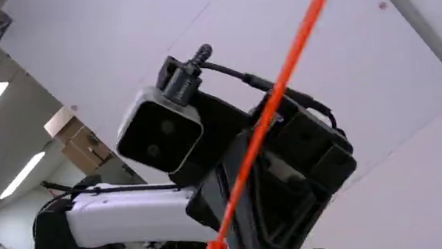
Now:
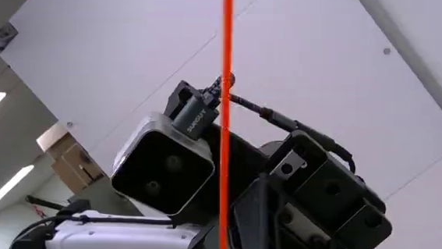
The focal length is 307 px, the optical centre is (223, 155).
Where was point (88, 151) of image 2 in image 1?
[95, 132]
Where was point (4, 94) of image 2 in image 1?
[6, 84]
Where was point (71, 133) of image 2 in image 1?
[77, 117]
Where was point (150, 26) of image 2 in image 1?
[142, 1]
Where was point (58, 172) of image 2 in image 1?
[69, 157]
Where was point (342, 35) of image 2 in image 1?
out of view
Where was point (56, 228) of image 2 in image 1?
[74, 200]
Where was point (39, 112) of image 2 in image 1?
[42, 98]
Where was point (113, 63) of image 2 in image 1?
[109, 43]
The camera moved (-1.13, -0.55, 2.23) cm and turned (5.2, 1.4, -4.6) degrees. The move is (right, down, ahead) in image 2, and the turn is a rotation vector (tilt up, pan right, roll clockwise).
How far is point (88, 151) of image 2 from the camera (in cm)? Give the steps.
Match in image 1: (95, 132)
Lens distortion: small
Without the rotation = (95, 132) rotated by (-5.2, -1.4, 4.6) degrees = (88, 149)
Parallax in y = 149 - 151 = -2 px, too small to triangulate
Estimated depth ≈ 81.9 cm
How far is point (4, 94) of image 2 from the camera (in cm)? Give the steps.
Match in image 1: (6, 84)
Lens distortion: small
Without the rotation = (6, 84) rotated by (-5.2, -1.4, 4.6) degrees = (4, 95)
Parallax in y = 95 - 94 = 1 px, too small to triangulate
Estimated depth ≈ 278.9 cm
